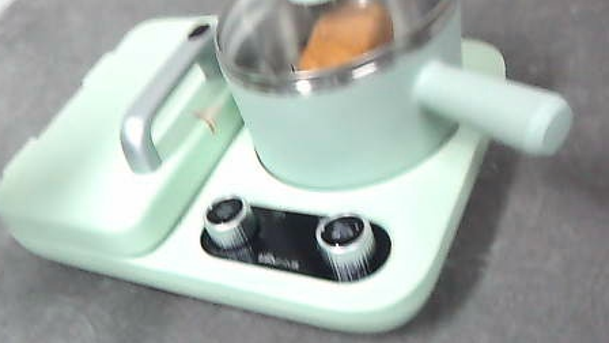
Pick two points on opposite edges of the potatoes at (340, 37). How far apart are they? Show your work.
True size ≈ 6.1 cm
Opposite edges: (300, 58), (386, 15)
Apparent size = √((386 − 300)² + (58 − 15)²) = 96 px
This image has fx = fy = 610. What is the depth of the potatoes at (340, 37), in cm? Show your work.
Distance = focal length × true size / apparent size = 610 × 6.1 / 96 = 38.8 cm
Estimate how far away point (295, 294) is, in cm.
37.5
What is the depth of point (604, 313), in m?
0.356
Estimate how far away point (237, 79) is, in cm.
38.2
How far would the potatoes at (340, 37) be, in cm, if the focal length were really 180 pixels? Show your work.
Distance = focal length × true size / apparent size = 180 × 6.1 / 96 = 11.4 cm
